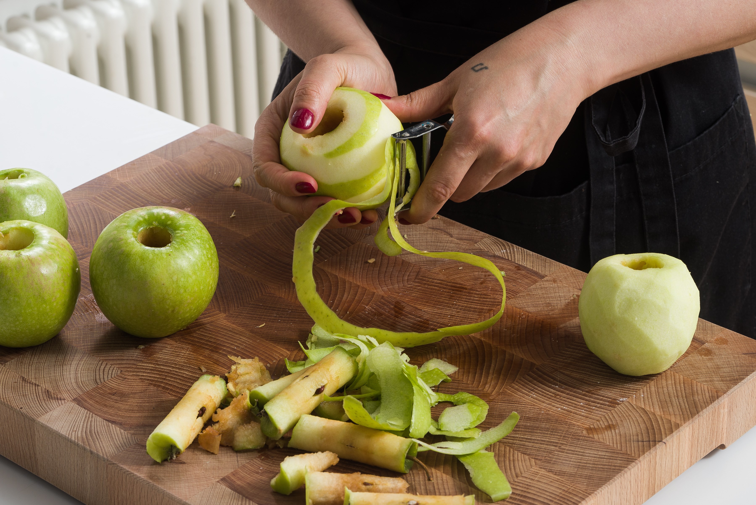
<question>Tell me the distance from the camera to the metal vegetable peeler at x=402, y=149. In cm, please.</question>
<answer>Depth: 78.3 cm.</answer>
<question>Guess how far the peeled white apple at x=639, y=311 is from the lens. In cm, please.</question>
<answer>72.9 cm or so.</answer>
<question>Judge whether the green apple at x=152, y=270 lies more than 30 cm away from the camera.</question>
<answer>yep</answer>
